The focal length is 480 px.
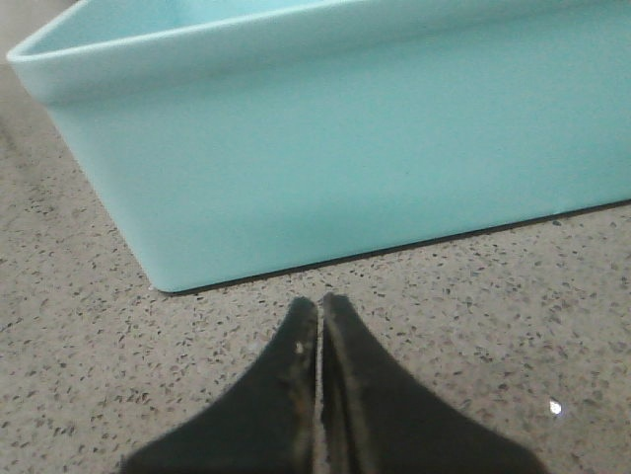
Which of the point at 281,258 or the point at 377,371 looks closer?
the point at 377,371

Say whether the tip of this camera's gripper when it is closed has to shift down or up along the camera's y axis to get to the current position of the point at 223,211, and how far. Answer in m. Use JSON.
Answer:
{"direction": "up", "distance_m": 0.035}

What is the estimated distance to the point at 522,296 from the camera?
17.6 cm

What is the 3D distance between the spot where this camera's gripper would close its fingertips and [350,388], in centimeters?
4.5

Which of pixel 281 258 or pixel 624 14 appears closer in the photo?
pixel 624 14

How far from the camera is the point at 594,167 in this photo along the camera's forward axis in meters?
0.184

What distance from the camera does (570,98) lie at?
16.4 cm

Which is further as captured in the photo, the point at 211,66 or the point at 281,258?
the point at 281,258

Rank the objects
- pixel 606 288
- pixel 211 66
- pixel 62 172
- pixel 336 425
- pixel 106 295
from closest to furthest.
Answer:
pixel 336 425 → pixel 211 66 → pixel 606 288 → pixel 106 295 → pixel 62 172

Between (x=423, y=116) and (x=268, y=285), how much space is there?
90mm

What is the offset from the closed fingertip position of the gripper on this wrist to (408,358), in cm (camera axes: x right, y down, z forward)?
(3.1, 1.4, 4.4)

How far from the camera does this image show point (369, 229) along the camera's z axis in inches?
7.44

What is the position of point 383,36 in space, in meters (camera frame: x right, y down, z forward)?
(0.020, -0.053, 0.142)

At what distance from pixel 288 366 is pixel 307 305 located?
2.9cm

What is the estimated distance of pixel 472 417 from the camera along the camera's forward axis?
0.467 feet

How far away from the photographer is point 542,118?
0.167 m

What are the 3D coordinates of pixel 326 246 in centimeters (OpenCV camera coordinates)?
(0.4, 1.1, 19.2)

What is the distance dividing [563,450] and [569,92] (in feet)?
0.359

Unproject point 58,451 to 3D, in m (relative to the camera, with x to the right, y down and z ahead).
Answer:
(-0.079, 0.072, 0.150)

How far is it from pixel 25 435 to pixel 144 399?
1.49 inches

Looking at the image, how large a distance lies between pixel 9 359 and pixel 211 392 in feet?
0.275

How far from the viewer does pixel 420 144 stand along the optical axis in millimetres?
167

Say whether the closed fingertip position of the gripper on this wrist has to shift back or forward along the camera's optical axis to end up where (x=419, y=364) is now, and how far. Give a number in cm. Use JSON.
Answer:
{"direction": "forward", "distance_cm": 4.2}

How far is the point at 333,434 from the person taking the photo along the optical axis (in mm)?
80

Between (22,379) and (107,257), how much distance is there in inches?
2.61

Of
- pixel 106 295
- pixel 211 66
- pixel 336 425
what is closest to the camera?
pixel 336 425

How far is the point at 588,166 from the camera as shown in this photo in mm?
184
